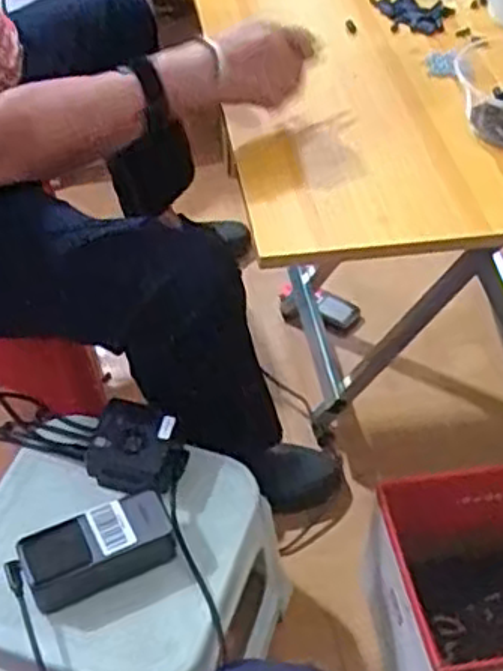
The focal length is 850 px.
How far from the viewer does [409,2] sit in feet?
3.42

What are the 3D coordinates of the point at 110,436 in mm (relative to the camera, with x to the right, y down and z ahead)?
(-140, 100, 844)

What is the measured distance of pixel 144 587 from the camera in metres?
0.78

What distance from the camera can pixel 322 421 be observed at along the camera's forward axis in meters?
1.21

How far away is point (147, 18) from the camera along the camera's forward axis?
5.166 feet

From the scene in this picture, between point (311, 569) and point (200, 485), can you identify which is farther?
point (311, 569)

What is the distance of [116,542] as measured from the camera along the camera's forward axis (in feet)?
2.47

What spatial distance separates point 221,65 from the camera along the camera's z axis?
31.94 inches

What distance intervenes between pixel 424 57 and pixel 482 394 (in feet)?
1.71

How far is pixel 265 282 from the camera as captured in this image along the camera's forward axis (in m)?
1.41

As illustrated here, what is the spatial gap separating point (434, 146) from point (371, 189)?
122 mm

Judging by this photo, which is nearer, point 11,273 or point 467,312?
point 11,273

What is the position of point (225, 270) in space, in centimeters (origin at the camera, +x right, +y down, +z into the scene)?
(-2.7, -6.9, 91.0)

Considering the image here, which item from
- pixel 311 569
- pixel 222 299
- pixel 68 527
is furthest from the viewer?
pixel 311 569

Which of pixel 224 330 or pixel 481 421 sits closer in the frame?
pixel 224 330

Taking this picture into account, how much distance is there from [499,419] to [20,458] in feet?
2.31

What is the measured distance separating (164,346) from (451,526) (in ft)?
1.28

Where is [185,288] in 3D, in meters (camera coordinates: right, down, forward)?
(-0.071, -0.050, 0.915)

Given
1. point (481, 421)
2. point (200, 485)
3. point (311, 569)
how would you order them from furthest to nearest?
1. point (481, 421)
2. point (311, 569)
3. point (200, 485)

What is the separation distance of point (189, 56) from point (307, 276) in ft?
2.02

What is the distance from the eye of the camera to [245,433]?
100.3cm

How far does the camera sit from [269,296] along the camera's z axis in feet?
4.63

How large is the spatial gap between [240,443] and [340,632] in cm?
26.3
